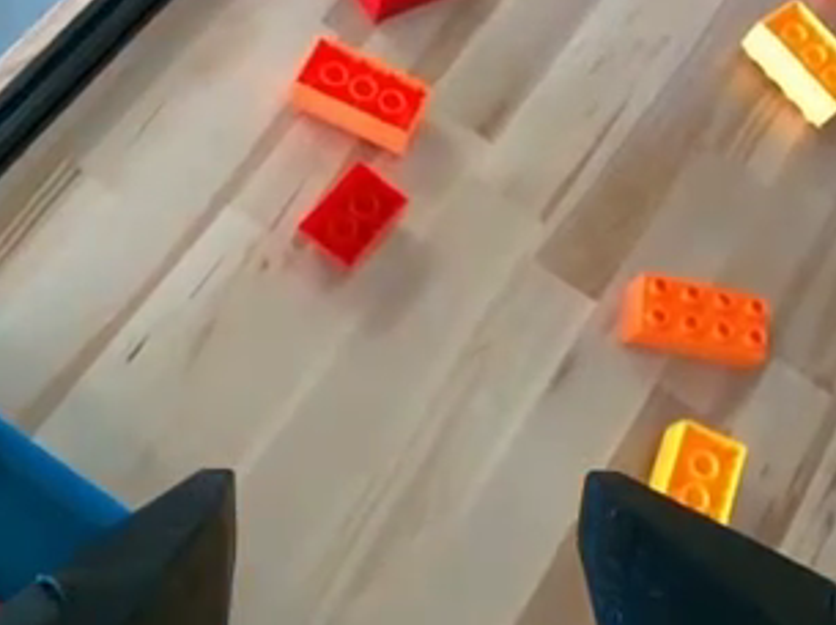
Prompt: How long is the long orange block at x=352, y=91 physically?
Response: Around 2.5 inches.

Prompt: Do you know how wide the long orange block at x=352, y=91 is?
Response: Around 1.5 inches.

